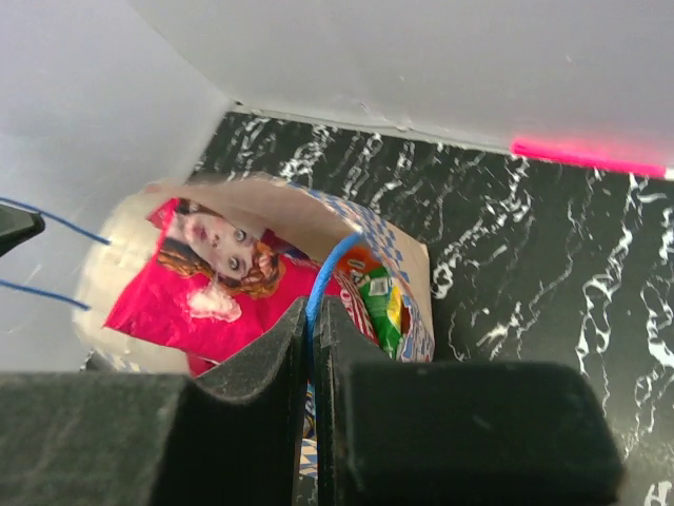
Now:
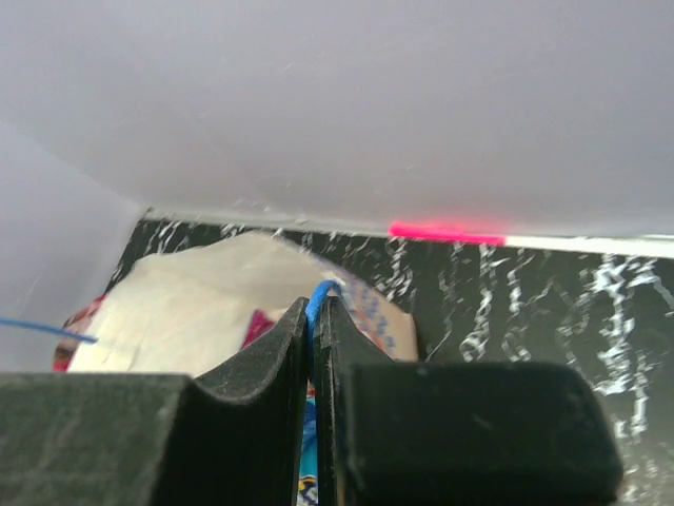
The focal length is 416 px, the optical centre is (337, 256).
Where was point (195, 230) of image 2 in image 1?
[284, 127]
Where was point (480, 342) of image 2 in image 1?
[608, 288]
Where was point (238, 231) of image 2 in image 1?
[331, 133]
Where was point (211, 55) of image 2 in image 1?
out of view
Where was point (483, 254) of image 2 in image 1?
[633, 186]
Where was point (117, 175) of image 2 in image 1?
[210, 58]
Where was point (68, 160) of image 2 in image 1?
[163, 36]
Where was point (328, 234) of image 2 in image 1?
[435, 144]
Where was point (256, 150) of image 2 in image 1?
[374, 28]
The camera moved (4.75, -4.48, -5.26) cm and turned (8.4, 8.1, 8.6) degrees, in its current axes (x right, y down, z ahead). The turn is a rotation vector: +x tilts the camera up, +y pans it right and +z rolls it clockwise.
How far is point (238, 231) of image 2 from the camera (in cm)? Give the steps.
In image 1: (331, 133)
Lens distortion: small
Corrected for the turn = (331, 133) rotated by (-8.4, -8.1, -8.6) degrees = (259, 202)
Shift in y = 202 - 231 = -29 px
Pixels from centre = 202 - 256 = -54 px
Depth = (focal length * move down - pixels from centre * move ahead) / shift = (416 * (-4.48) - (-54) * (-5.26)) / (-29) = (-1863.68 - 284.04) / (-29) = -2147.72 / (-29) = 74.1 cm
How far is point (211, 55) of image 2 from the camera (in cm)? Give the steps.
In image 1: out of view, so can't triangulate
Estimated depth ~ 41.6 cm
